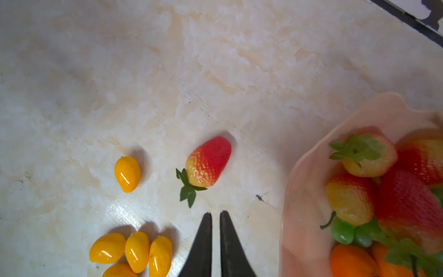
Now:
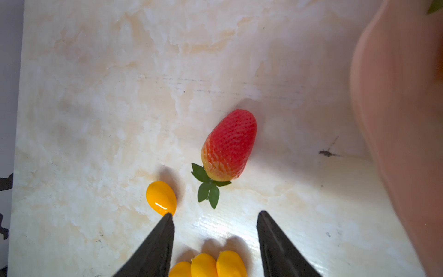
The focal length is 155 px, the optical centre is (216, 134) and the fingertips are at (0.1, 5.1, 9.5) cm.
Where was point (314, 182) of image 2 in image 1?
[245, 212]
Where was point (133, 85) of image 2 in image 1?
[147, 66]
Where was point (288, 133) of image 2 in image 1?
[245, 174]
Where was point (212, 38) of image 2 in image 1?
[229, 82]
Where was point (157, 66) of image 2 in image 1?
[177, 68]
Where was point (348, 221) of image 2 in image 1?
[252, 244]
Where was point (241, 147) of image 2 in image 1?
[217, 168]
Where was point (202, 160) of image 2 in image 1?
[187, 164]
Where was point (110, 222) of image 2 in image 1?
[49, 169]
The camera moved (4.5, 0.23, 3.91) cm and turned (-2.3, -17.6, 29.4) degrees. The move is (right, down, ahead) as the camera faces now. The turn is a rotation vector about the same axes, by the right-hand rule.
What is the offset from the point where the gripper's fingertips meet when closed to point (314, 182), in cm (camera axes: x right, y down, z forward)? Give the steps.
Match in image 1: (245, 212)
Lens distortion: small, but non-square pixels can throw off triangulation
Depth by eye ≈ 12.7 cm
Right of the camera ≈ 8.1 cm
Down from the camera ≈ 3.7 cm
Offset = (right, down, depth) - fingertips = (8.1, 3.7, 12.7) - (0.1, 5.1, 9.5) = (8.0, -1.4, 3.2) cm
Between the fingers? no
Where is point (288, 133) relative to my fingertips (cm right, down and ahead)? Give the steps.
Match in image 1: (245, 174)
Lens distortion: small, but non-square pixels can throw off triangulation
Depth by eye ≈ 13.4 cm
Right of the camera = (x - centre x) * depth / focal length = (288 - 216) * 13.4 / 155 = 6.2 cm
Down from the camera = (y - centre y) * depth / focal length = (133 - 134) * 13.4 / 155 = -0.1 cm
Offset = (right, down, depth) - fingertips = (6.2, -0.1, 13.4) - (0.1, 5.1, 9.5) = (6.1, -5.2, 3.9) cm
Between the fingers? no
